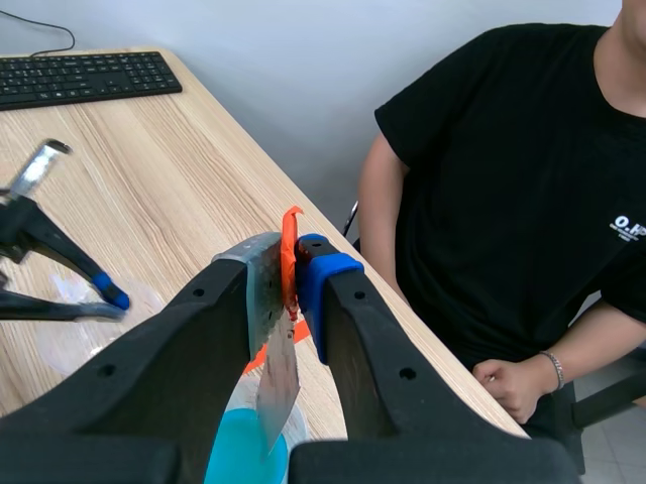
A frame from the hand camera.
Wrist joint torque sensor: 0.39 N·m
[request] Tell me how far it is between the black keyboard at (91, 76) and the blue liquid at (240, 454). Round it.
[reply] Roughly 0.63 m
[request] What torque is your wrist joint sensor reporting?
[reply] 0.39 N·m
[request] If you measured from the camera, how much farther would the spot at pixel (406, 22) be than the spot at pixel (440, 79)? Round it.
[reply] Roughly 0.10 m
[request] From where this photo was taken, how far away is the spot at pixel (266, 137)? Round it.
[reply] Roughly 0.92 m
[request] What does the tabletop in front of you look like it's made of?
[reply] It looks like light-coloured wood or a wood-grain laminate.
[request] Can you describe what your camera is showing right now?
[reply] My gripper is holding a thin object with an orange part over a table with a keyboard on it, with another gripper at the left and a person in a black T-shirt sitting at the right.
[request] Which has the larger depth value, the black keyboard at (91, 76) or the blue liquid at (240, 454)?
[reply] The black keyboard
